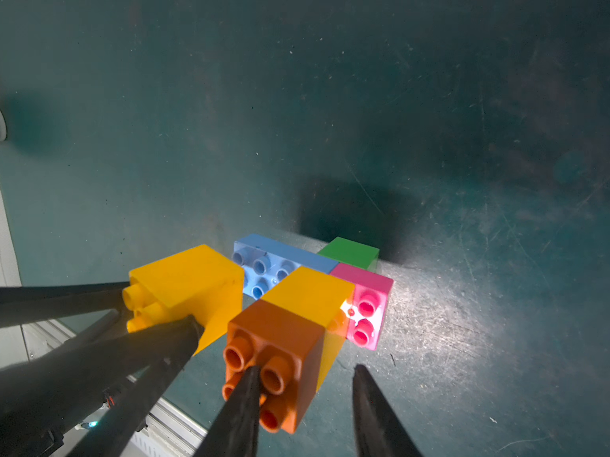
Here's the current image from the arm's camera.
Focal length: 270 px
Prompt: For alignment with the yellow brick at <192, 282>, what lateral step should the arm take? A rough figure will do.
Response: Something like 0.05 meters to the left.

Prompt: Lateral shift needed to align the end effector with the pink brick at <373, 286>? A rough figure will do.
Response: I'd say 0.04 meters to the right.

Prompt: How much should the end effector move right or left, up or down, and forward or back to get to the long blue brick at <268, 259>? A rough figure will do.
Response: 0.02 meters to the left, 0.00 meters up and 0.07 meters forward in the gripper frame.

